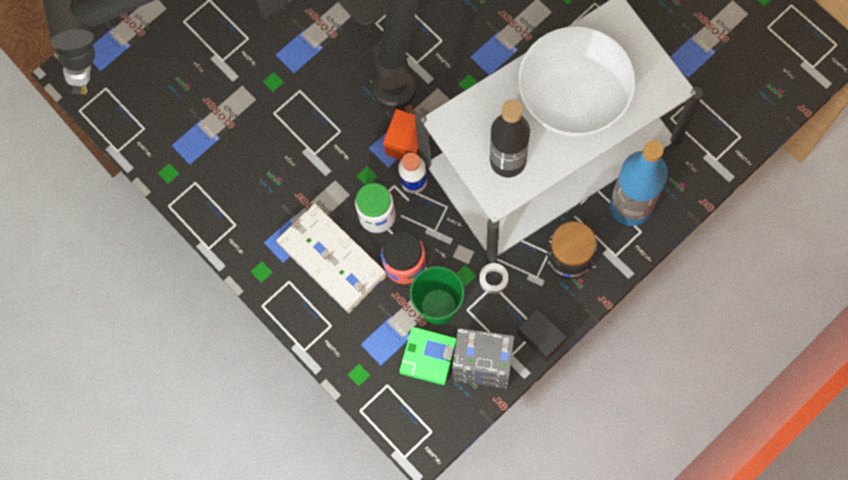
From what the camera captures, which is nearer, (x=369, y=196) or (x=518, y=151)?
(x=518, y=151)

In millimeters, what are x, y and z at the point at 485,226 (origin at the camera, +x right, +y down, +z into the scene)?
(109, -24, 2327)

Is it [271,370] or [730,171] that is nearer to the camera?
[730,171]

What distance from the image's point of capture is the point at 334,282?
228.2cm

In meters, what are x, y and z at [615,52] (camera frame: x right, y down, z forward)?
(0.306, -0.300, 2.105)

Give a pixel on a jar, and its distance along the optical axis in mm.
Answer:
[403,257], 2225 mm

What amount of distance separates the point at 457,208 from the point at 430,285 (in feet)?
0.513

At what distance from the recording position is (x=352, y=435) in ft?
9.359

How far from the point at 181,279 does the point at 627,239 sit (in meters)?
1.111

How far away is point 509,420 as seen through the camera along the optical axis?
284.9 centimetres

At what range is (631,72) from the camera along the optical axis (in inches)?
81.83

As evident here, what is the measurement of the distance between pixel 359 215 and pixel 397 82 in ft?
0.789

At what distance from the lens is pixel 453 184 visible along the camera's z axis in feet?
7.709

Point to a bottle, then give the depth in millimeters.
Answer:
(412, 173), 2268 millimeters

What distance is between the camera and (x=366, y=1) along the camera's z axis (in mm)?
2447

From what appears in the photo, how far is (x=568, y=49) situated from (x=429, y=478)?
0.752m

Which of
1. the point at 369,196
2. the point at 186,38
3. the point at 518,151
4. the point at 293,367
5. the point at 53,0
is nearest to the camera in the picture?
the point at 53,0

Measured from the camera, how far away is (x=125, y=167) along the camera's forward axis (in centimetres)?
238.9

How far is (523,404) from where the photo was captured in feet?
9.372
